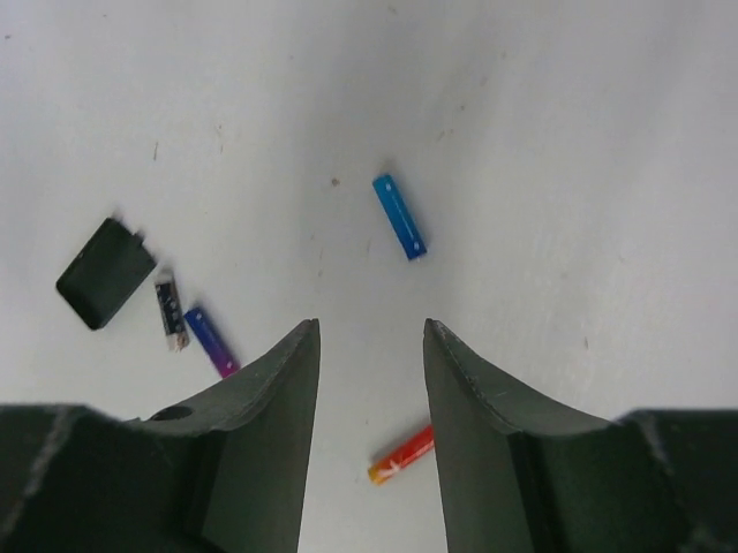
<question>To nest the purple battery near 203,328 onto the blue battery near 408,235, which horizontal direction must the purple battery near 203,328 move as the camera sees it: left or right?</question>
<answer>Right</answer>
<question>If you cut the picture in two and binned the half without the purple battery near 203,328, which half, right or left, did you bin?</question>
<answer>Right</answer>
